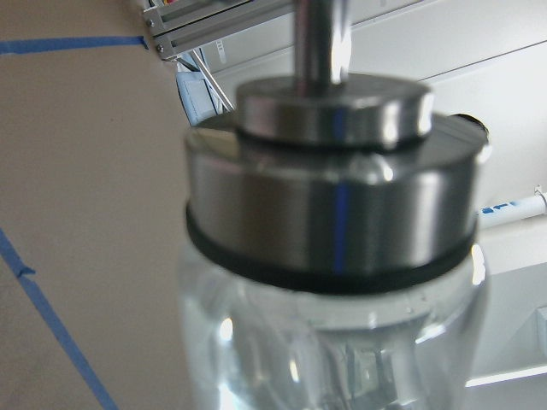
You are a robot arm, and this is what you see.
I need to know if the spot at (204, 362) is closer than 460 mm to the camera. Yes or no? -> yes
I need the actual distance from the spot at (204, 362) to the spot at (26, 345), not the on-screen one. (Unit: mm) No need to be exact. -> 112 mm
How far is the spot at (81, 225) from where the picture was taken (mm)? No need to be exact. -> 303 mm
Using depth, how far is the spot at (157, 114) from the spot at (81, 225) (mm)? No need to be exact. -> 232 mm
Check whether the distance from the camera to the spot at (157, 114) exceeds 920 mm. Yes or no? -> no
